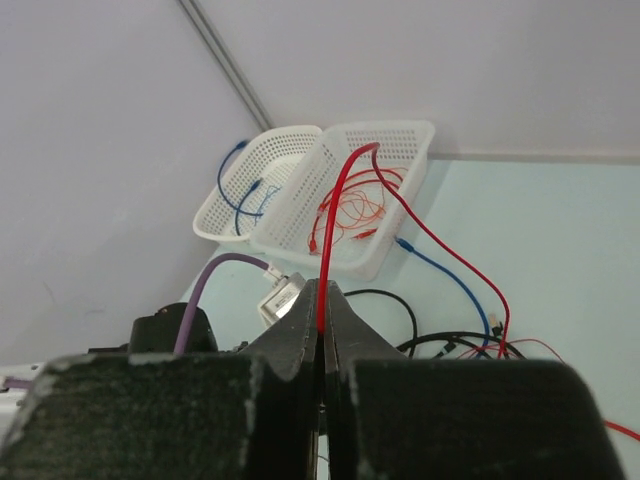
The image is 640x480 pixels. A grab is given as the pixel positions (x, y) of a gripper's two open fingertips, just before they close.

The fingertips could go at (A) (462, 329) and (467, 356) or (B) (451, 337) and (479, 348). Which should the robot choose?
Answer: A

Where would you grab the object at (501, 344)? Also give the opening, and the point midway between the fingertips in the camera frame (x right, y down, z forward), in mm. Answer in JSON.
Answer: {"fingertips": [[450, 327], [454, 354]], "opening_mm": 41, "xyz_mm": [182, 140, 555]}

